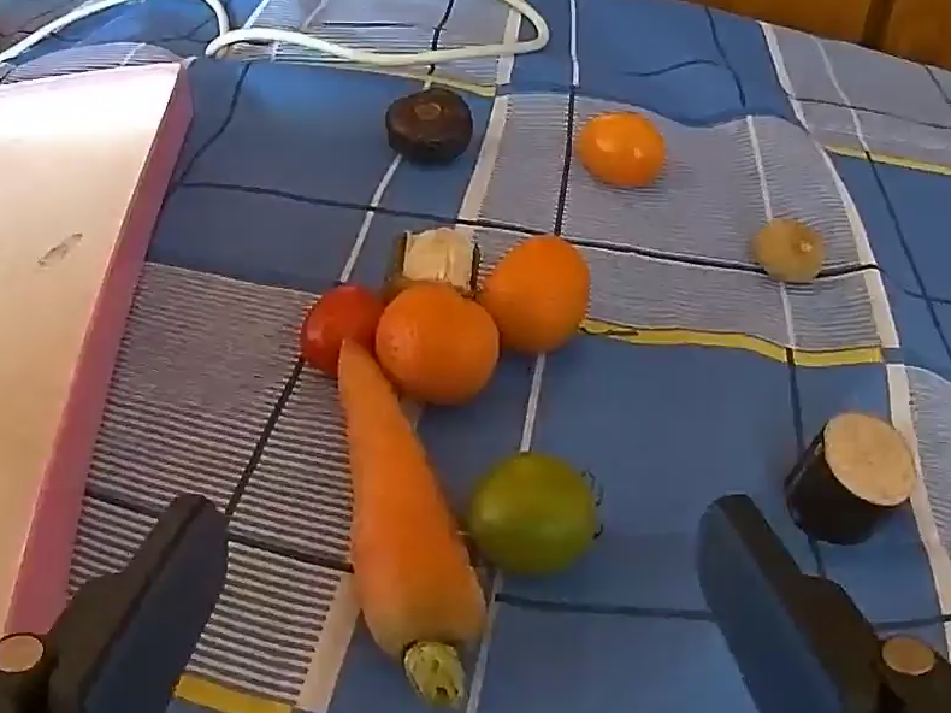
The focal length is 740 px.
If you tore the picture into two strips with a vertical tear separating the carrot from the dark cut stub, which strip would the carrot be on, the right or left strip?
left
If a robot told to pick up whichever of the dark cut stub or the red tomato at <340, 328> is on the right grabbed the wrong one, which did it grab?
the red tomato
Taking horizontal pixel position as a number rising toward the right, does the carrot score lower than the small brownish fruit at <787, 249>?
yes
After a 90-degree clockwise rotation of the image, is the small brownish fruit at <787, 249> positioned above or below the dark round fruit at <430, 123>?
below
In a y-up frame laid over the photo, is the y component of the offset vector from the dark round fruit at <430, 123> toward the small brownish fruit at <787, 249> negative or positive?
negative
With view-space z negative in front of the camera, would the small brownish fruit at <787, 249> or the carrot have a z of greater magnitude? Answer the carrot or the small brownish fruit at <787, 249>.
the small brownish fruit
